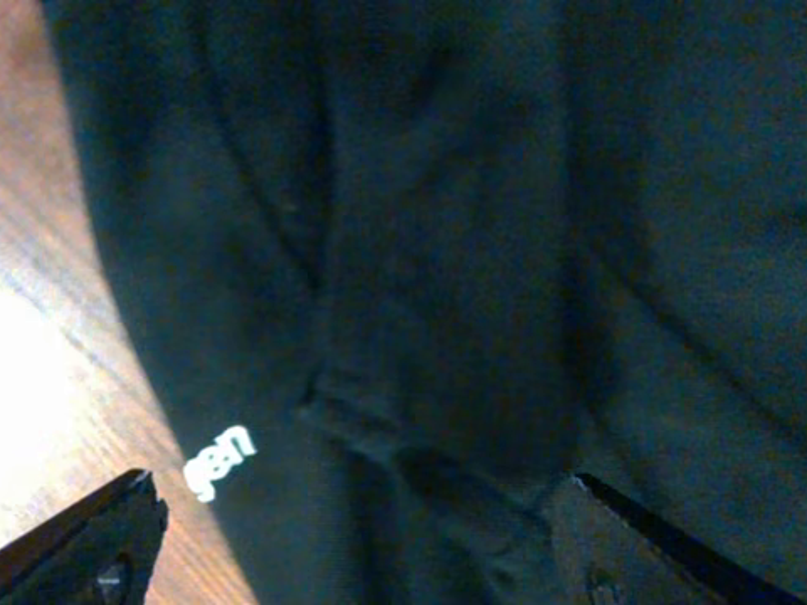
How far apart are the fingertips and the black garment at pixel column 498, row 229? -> 9.1 cm
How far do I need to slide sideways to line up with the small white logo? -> 3.8 cm left
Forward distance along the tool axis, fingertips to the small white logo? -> 4.8 cm
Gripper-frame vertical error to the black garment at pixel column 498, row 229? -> 2.5 cm up
